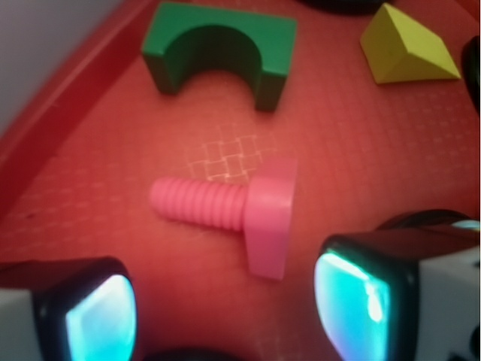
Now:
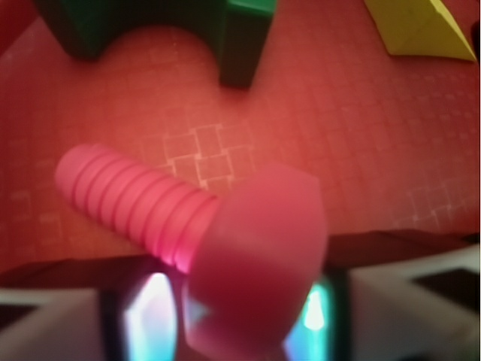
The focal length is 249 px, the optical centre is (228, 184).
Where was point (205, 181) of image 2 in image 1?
[245, 170]
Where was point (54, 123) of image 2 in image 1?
[151, 134]
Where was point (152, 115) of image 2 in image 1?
[212, 129]
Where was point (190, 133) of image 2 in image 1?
[236, 141]
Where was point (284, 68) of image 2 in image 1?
[298, 96]
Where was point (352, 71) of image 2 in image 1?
[346, 97]
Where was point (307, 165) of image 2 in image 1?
[312, 161]
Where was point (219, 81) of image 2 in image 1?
[255, 107]
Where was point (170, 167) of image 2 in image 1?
[224, 162]
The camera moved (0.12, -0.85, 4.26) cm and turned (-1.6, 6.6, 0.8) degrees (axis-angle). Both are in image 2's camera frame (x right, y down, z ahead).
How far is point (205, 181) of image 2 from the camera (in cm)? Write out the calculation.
Match in image 1: (245, 170)
Lens distortion: small
Corrected for the turn = (245, 170) rotated by (1.6, -6.6, -0.8) degrees = (216, 163)
Shift in y = 163 - 181 = -18 px
Pixels from centre = 163 - 184 = -21 px
Depth = (focal length * move down - pixels from centre * move ahead) / shift = (249 * (-0.85) - (-21) * 4.26) / (-18) = (-211.65 - (-89.46)) / (-18) = -122.19 / (-18) = 6.8 cm
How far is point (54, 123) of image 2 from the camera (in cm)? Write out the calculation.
Match in image 1: (151, 134)
Lens distortion: too large to triangulate
Depth ~ 7.1 cm
